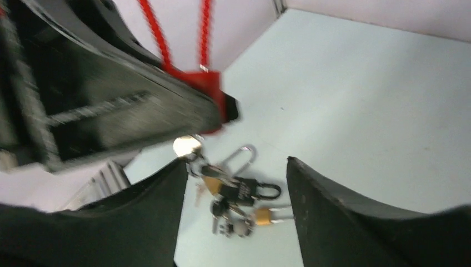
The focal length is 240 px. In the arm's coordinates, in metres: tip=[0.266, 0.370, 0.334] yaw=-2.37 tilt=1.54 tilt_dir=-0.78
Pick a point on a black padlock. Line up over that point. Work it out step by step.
Black padlock: pixel (241, 194)
Going straight down, the gripper lands at: (236, 162)
Offset right in the picture ≈ -0.115 m, ignoring height (the point only appears right of the landing spot because of the viewpoint)
Offset up in the picture ≈ 0.106 m, ignoring height (the point only appears below the landing spot because of the viewpoint)
Picture right, in the arm's axes = (cos(yaw), sin(yaw)) = (cos(-2.37), sin(-2.37)) = (-0.717, -0.697)
Picture up, in the arm's axes = (-sin(yaw), cos(yaw)) = (0.697, -0.717)
Move = offset right · picture right + offset up · picture up = -0.115 · (-0.717, -0.697) + 0.106 · (0.697, -0.717) = (0.156, 0.004) m
New position = tip + move = (0.266, 0.370) + (0.156, 0.004) = (0.422, 0.374) m
Distance to move = √(0.156² + 0.004²) = 0.156 m
Already lined up (within 0.02 m)? 0.156 ≥ 0.02, so no
